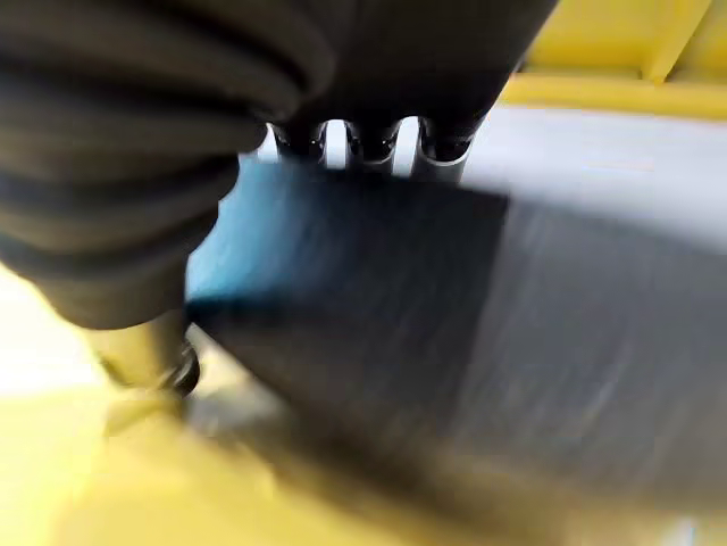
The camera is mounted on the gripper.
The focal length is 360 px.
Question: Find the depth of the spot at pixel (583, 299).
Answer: 7.5 cm

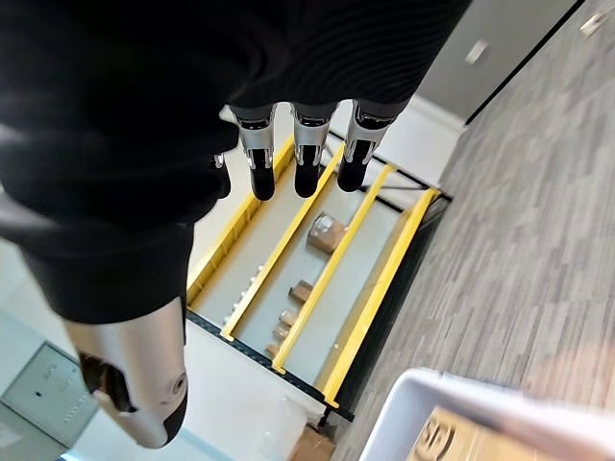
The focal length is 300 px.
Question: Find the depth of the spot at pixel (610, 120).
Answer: 90.5 cm

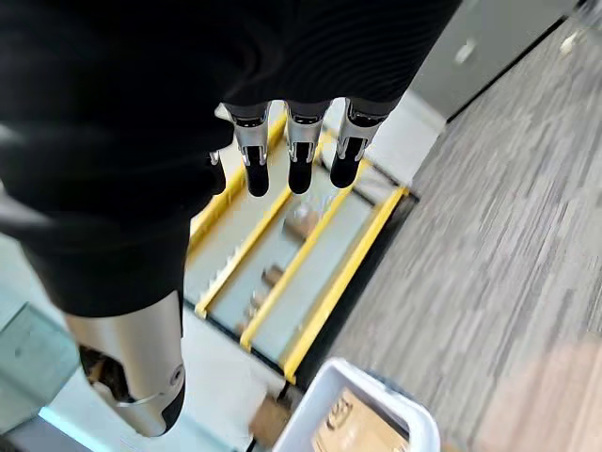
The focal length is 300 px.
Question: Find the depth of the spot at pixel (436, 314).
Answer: 101.5 cm

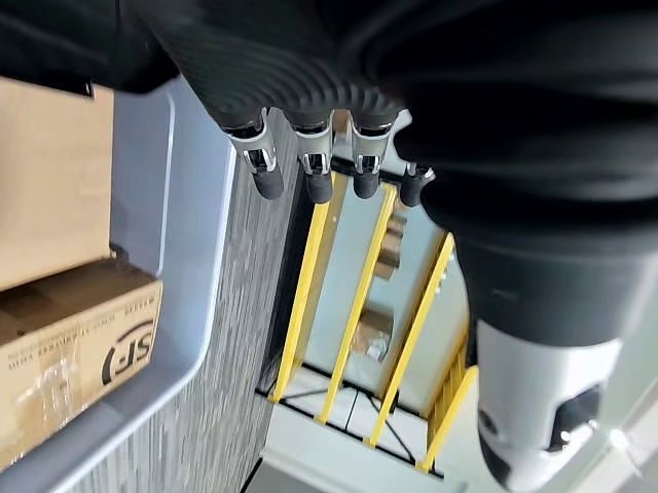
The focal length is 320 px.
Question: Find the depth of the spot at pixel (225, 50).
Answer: 7.4 cm

